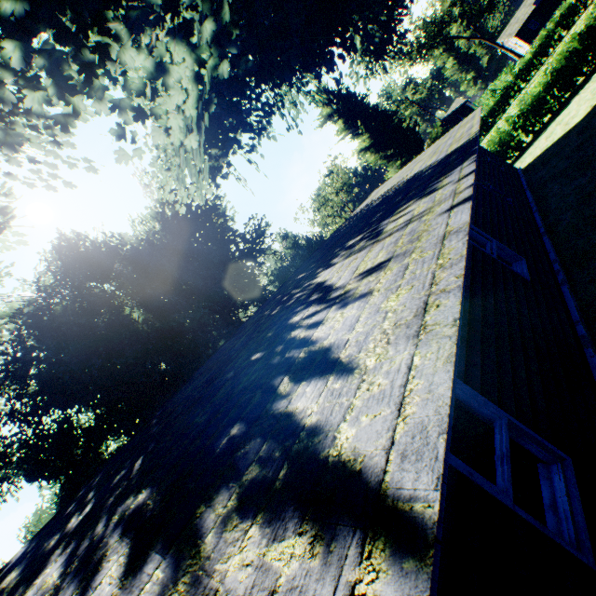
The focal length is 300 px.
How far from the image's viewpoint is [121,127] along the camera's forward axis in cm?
499

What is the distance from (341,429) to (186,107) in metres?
5.91

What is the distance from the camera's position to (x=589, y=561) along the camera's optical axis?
2.54 meters

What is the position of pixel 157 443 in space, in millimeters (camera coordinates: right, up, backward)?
(-1973, -2052, -4195)

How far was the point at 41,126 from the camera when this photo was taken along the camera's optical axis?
28.3 ft

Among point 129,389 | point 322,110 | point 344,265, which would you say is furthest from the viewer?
point 322,110

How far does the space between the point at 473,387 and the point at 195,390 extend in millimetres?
4545

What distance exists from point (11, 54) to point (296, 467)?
4.40 meters

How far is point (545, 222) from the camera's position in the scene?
9594 millimetres

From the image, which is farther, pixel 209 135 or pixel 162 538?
pixel 209 135

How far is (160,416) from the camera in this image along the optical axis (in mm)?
5867

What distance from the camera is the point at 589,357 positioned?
4.92 metres

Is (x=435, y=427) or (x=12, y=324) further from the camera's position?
(x=12, y=324)

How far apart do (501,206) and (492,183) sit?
7.03 feet

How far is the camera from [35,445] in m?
16.8

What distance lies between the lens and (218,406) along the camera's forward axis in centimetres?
360

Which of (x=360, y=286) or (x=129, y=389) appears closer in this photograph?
(x=360, y=286)

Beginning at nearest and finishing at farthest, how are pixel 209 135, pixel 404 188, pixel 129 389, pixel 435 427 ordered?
pixel 435 427 < pixel 404 188 < pixel 209 135 < pixel 129 389

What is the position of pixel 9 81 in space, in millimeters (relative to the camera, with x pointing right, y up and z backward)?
(-3557, 2672, -3678)

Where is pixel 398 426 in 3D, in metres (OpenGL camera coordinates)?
(0.44, -0.57, -1.32)

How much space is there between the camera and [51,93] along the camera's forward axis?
12.3 ft

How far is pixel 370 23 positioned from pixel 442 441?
1673cm

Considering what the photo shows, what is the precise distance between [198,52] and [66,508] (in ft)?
23.5
